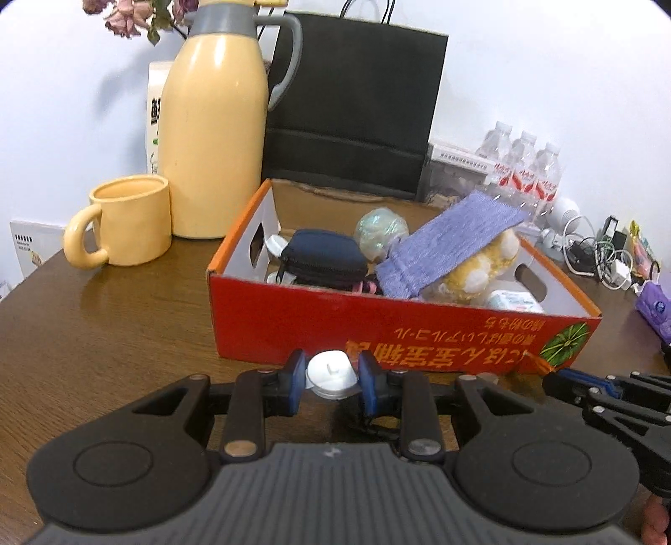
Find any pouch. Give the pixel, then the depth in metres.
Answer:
(323,258), 0.241 metres
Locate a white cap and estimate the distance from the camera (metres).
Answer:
(329,372), 0.134 metres
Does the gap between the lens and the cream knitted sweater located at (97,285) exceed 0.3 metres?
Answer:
not in the image
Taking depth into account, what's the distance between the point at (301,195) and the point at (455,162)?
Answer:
0.218 metres
